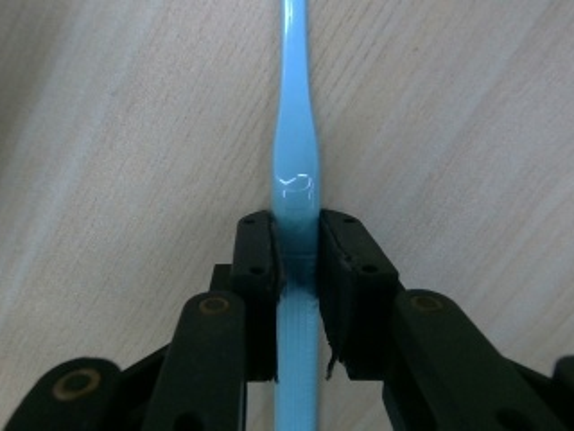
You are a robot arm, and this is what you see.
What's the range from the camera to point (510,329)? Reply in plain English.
It's about 4.6 inches away.
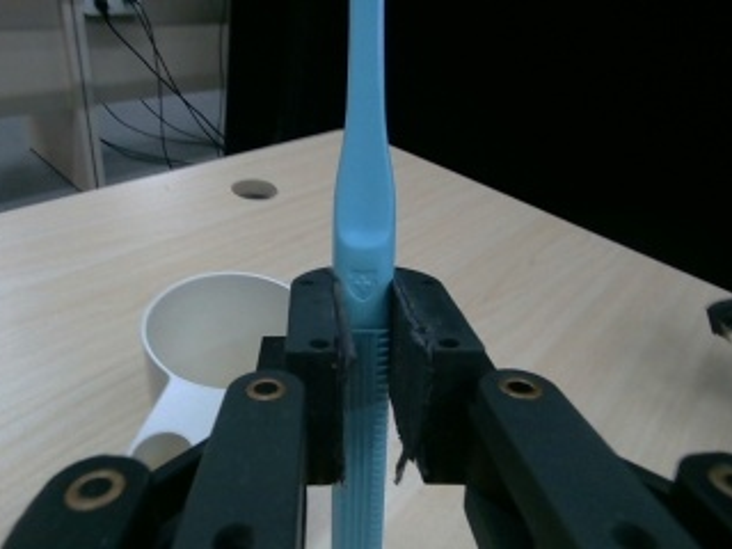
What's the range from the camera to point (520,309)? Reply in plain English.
It's about 16.7 inches away.
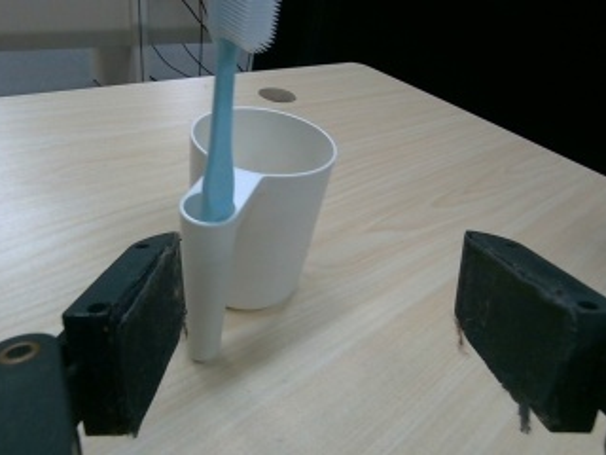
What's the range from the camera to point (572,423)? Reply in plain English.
It's about 2.9 inches away.
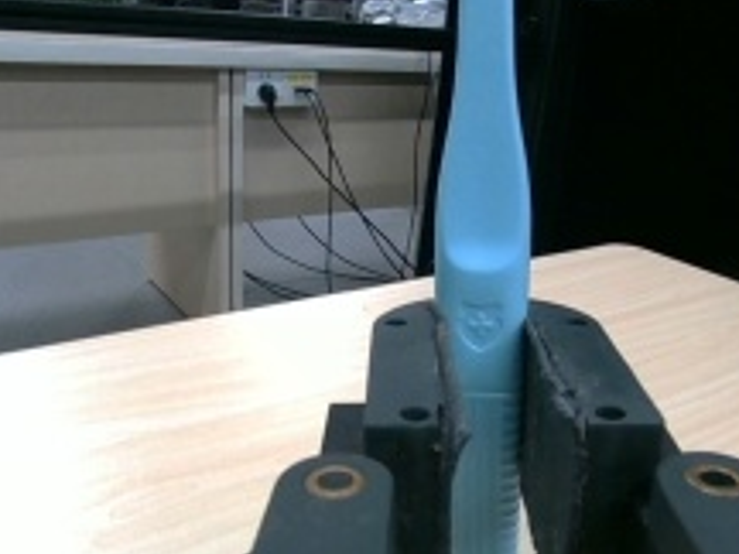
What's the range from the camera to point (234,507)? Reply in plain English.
It's about 11.9 inches away.
